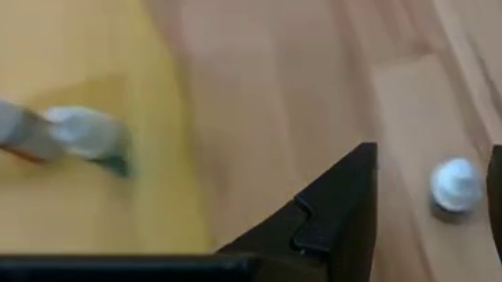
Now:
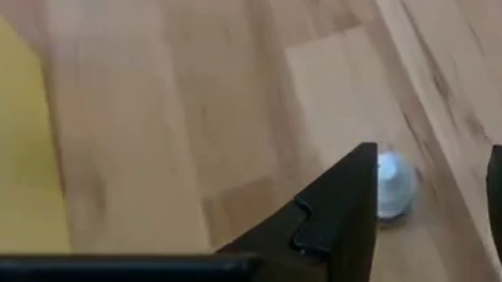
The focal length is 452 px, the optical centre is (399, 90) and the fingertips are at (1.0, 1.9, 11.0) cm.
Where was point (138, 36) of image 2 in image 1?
[253, 54]
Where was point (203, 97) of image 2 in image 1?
[304, 108]
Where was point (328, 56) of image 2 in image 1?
[406, 78]
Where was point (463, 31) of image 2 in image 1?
out of view
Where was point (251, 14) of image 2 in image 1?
[342, 40]
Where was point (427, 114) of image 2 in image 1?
[487, 130]
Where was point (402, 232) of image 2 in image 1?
[464, 227]
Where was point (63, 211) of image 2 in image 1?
[196, 195]
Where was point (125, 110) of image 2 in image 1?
[243, 112]
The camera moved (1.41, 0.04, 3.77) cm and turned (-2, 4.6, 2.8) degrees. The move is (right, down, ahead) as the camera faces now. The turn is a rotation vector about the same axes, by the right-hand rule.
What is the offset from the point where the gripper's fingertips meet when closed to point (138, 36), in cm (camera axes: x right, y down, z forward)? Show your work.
Same point in image 1: (253, 54)
Lens distortion: small
With the camera's turn undone = (253, 54) rotated by (2, -4.6, -2.8) degrees = (209, 45)
Disparity in x = 209 − 138 = 71 px
Pixels from centre = 209 − 399 = -190 px
Depth = (focal length × move right − pixels from centre × move ahead) ÷ disparity = (452 × 1.41 − (-190) × 3.77) ÷ 71 = (637.32 − (-716.3)) ÷ 71 = 1353.62 ÷ 71 = 19.1 cm
Right of the camera = (x − centre x) × depth ÷ focal length = (138 − 399) × 19.1 ÷ 452 = -11.0 cm
Down from the camera = (y − centre y) × depth ÷ focal length = (36 − 90) × 19.1 ÷ 452 = -2.3 cm
Offset = (right, down, depth) − fingertips = (-11.0, -2.3, 19.1) − (1.0, 1.9, 11.0) = (-12.0, -4.2, 8.1) cm
Between the fingers? no
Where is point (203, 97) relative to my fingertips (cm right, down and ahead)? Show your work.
Same point in image 1: (304, 108)
Lens distortion: small
With the camera's turn undone = (304, 108) rotated by (2, -4.6, -2.8) degrees = (266, 98)
Disparity in x = 266 − 203 = 63 px
Pixels from centre = 266 − 399 = -133 px
Depth = (focal length × move right − pixels from centre × move ahead) ÷ disparity = (452 × 1.41 − (-133) × 3.77) ÷ 63 = (637.32 − (-501.41)) ÷ 63 = 1138.73 ÷ 63 = 18.1 cm
Right of the camera = (x − centre x) × depth ÷ focal length = (203 − 399) × 18.1 ÷ 452 = -7.8 cm
Down from the camera = (y − centre y) × depth ÷ focal length = (97 − 90) × 18.1 ÷ 452 = 0.3 cm
Offset = (right, down, depth) − fingertips = (-7.8, 0.3, 18.1) − (1.0, 1.9, 11.0) = (-8.8, -1.6, 7.1) cm
Between the fingers? no
